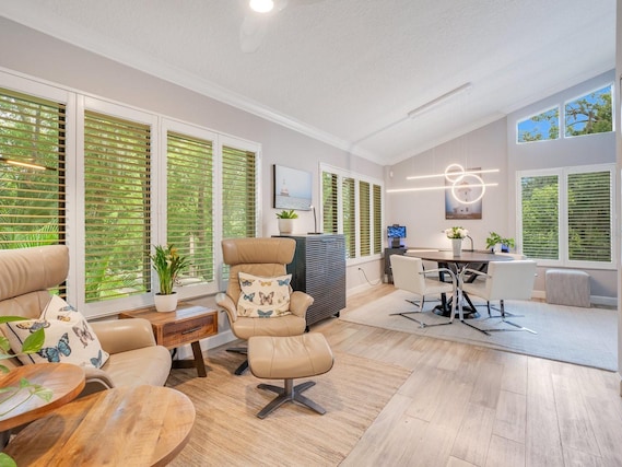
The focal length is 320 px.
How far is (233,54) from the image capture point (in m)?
2.83

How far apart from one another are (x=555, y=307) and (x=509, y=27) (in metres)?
4.02

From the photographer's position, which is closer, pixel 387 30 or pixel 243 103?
pixel 387 30

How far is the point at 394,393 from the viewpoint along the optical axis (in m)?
2.46

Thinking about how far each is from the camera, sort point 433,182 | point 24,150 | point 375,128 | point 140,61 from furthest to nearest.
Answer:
point 433,182
point 375,128
point 140,61
point 24,150

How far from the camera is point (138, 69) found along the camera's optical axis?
2670 millimetres

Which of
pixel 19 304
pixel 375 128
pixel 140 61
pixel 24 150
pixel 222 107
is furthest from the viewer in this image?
pixel 375 128

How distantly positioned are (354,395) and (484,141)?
19.0 feet

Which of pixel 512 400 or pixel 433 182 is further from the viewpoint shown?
pixel 433 182

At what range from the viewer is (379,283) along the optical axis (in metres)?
6.83

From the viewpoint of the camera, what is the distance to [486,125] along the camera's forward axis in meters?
6.34

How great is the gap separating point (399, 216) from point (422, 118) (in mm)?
2454

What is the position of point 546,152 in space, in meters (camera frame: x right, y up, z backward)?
(4.09, 1.41, -5.77)

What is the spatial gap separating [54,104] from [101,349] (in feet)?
5.77

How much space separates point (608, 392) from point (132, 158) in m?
4.20

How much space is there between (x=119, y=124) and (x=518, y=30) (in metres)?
4.22

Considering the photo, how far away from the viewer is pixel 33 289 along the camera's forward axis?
1829mm

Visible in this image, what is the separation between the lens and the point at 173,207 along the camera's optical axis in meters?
2.97

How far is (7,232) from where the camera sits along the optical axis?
196 centimetres

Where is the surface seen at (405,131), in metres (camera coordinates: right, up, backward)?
(1.69, 1.84, -5.87)

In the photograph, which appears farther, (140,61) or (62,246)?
(140,61)

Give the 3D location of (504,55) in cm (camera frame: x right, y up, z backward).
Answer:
(240, 222, -409)

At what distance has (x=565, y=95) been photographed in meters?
5.67
